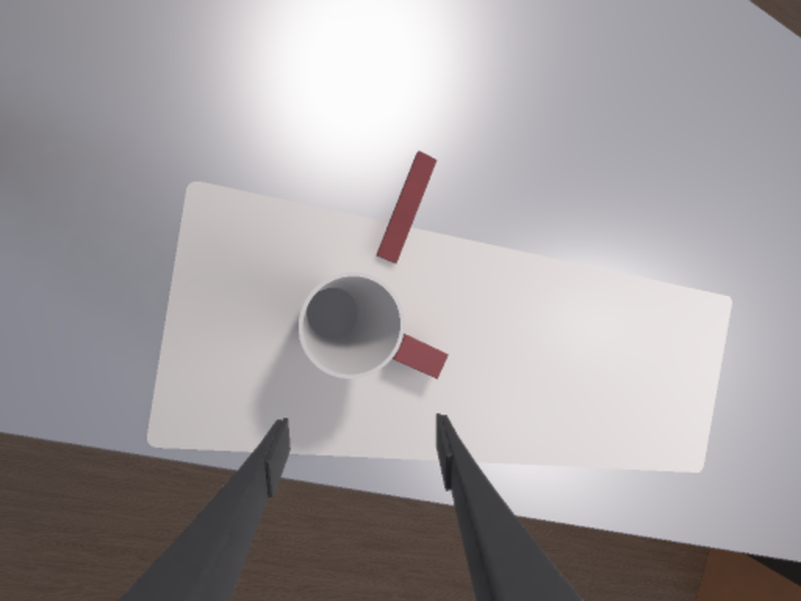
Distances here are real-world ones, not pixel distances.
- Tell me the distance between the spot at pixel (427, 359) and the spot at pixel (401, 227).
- 13.2 cm
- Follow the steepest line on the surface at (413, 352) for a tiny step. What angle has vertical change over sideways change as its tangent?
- 0 degrees
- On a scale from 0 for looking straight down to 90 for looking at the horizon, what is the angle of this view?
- 17 degrees
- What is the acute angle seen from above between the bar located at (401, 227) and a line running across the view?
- 68 degrees
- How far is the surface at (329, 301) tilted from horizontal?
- 0 degrees
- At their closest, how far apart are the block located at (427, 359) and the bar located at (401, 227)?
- 6.7 cm
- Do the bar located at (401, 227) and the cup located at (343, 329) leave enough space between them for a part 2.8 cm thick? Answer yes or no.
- yes
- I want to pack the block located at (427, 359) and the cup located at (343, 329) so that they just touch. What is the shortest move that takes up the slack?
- 3.5 cm
